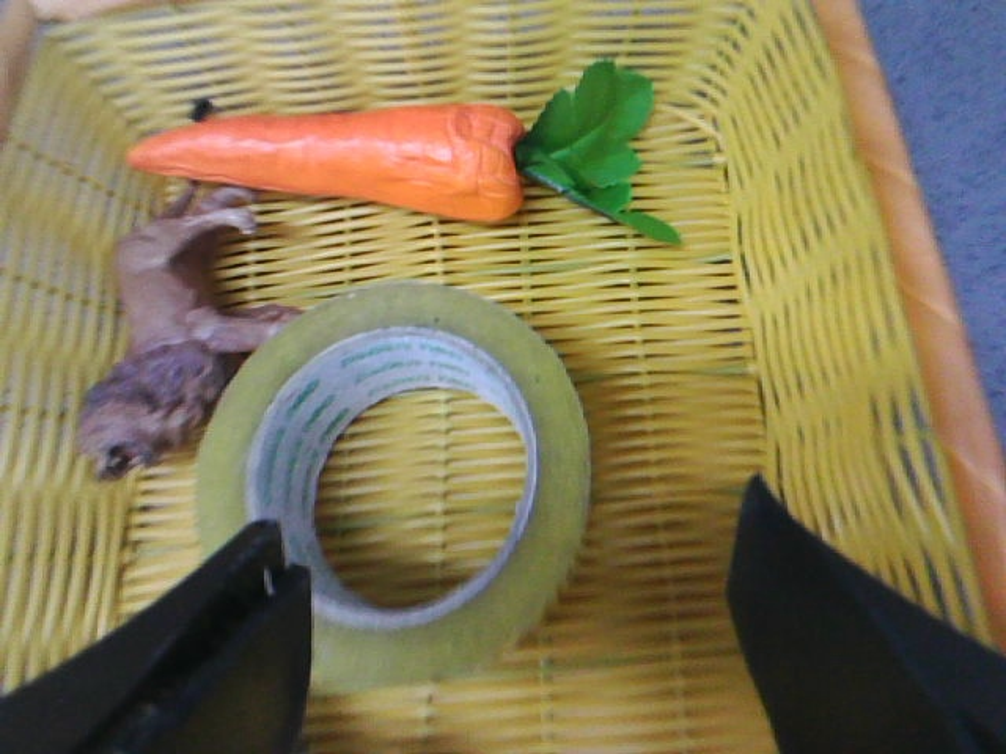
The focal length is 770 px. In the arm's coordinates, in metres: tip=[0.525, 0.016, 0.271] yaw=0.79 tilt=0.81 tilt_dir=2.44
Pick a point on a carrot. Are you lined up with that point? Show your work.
Carrot: pixel (428, 157)
Where the gripper would land if lowered straight down: (552, 653)
Gap right in the image ≈ -0.034 m
Gap up in the image ≈ 0.154 m
Image right, in the arm's axes = (cos(yaw), sin(yaw)) = (cos(0.79), sin(0.79)) = (0.704, 0.710)
Image up, in the arm's axes = (-sin(yaw), cos(yaw)) = (-0.710, 0.704)
Move = gap right × image right + gap up × image up = -0.034 × (0.704, 0.710) + 0.154 × (-0.710, 0.704) = (-0.133, 0.084) m
New position = tip + move = (0.525, 0.016) + (-0.133, 0.084) = (0.392, 0.100) m
Length of the move = √((-0.133)² + 0.084²) = 0.157 m
Lined up (within 0.02 m)? 0.157 ≥ 0.02, so no
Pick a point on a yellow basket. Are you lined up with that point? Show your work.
Yellow basket: pixel (788, 346)
Where the gripper would land if lowered straight down: (552, 653)
Gap right in the image ≈ 0.081 m
Gap up in the image ≈ 0.090 m
Image right, in the arm's axes = (cos(yaw), sin(yaw)) = (cos(0.79), sin(0.79)) = (0.704, 0.710)
Image up, in the arm's axes = (-sin(yaw), cos(yaw)) = (-0.710, 0.704)
Move = gap right × image right + gap up × image up = 0.081 × (0.704, 0.710) + 0.090 × (-0.710, 0.704) = (-0.007, 0.121) m
New position = tip + move = (0.525, 0.016) + (-0.007, 0.121) = (0.518, 0.137) m
Length of the move = √((-0.007)² + 0.121²) = 0.121 m
Lined up (within 0.02 m)? 0.121 ≥ 0.02, so no
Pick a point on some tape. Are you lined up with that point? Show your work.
Tape: pixel (379, 341)
Where the gripper would land if lowered straight down: (552, 653)
Gap right in the image ≈ -0.048 m
Gap up in the image ≈ 0.085 m
Image right, in the arm's axes = (cos(yaw), sin(yaw)) = (cos(0.79), sin(0.79)) = (0.704, 0.710)
Image up, in the arm's axes = (-sin(yaw), cos(yaw)) = (-0.710, 0.704)
Move = gap right × image right + gap up × image up = -0.048 × (0.704, 0.710) + 0.085 × (-0.710, 0.704) = (-0.094, 0.026) m
New position = tip + move = (0.525, 0.016) + (-0.094, 0.026) = (0.431, 0.042) m
Length of the move = √((-0.094)² + 0.026²) = 0.098 m
Lined up (within 0.02 m)? 0.098 ≥ 0.02, so no
